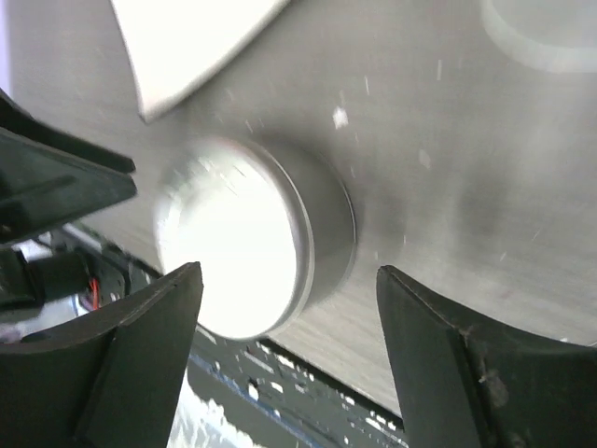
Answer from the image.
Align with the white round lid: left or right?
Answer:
left
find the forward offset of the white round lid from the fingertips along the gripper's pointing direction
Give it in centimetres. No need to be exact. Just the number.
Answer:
7
